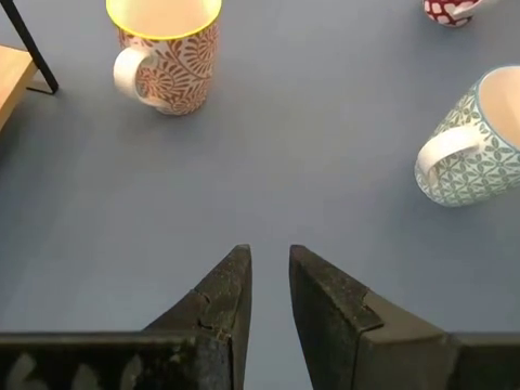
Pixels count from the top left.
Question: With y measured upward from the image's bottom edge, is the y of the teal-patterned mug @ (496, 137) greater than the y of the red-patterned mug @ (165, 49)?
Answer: no

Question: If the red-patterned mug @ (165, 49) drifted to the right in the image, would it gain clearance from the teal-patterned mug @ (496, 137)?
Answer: no

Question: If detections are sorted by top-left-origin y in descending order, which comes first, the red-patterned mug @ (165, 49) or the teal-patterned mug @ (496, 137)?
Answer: the teal-patterned mug

